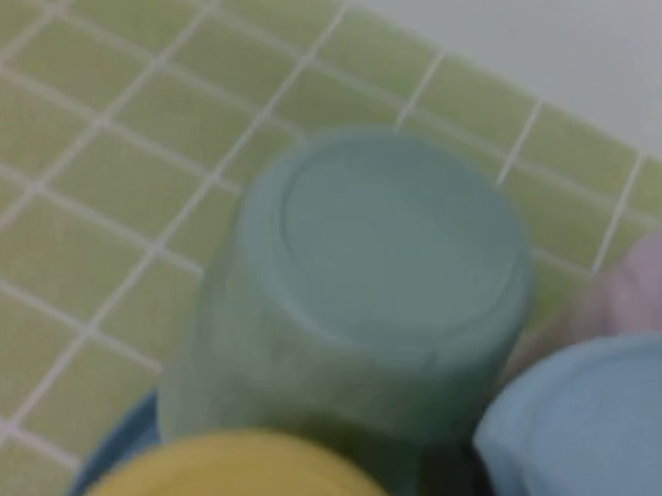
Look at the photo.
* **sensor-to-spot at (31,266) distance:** 32.2 centimetres
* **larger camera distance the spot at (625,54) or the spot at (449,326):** the spot at (625,54)
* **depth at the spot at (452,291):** 17.9 centimetres
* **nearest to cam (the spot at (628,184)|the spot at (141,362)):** the spot at (141,362)
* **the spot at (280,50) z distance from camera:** 40.6 centimetres
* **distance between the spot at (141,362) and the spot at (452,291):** 16.4 centimetres
